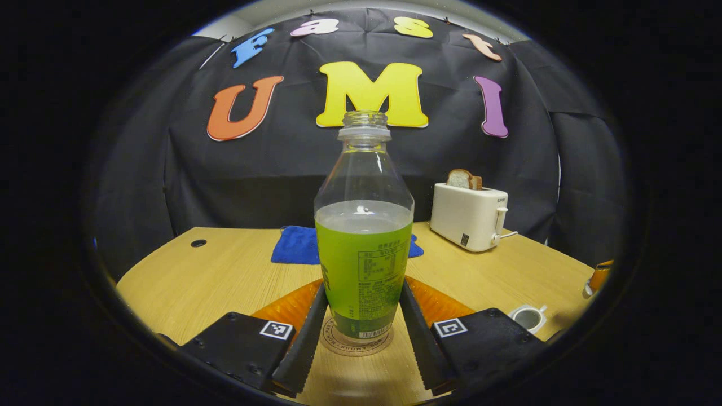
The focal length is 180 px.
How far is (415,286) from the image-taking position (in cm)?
11.5

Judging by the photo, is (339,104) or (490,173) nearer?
(339,104)

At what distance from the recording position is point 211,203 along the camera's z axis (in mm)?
458

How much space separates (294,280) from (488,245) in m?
0.416

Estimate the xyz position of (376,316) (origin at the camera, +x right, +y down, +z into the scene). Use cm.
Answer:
(1.1, 8.5, 9.9)

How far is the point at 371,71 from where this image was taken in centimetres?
41.1

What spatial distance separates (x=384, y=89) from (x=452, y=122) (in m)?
0.245

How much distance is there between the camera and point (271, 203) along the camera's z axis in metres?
0.485

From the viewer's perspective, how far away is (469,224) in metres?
0.343

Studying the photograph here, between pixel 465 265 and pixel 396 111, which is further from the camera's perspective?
pixel 396 111

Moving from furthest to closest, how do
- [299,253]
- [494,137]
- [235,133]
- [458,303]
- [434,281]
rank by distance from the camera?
[494,137] → [235,133] → [299,253] → [434,281] → [458,303]

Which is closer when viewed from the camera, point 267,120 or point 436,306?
point 436,306

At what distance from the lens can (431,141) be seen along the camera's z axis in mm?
470

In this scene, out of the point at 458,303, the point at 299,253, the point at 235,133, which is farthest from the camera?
the point at 235,133

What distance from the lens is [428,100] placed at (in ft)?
1.441

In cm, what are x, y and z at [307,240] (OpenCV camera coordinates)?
(-13.1, 9.7, 41.3)

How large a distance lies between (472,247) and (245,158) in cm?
66.7

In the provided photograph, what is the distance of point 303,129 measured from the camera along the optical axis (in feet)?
1.456

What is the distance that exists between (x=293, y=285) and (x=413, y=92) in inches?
25.10

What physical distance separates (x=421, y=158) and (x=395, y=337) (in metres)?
0.485

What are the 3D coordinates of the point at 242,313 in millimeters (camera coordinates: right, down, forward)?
(-168, 173, 165)

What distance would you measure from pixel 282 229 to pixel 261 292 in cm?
30.5

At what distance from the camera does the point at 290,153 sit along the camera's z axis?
45.3 cm
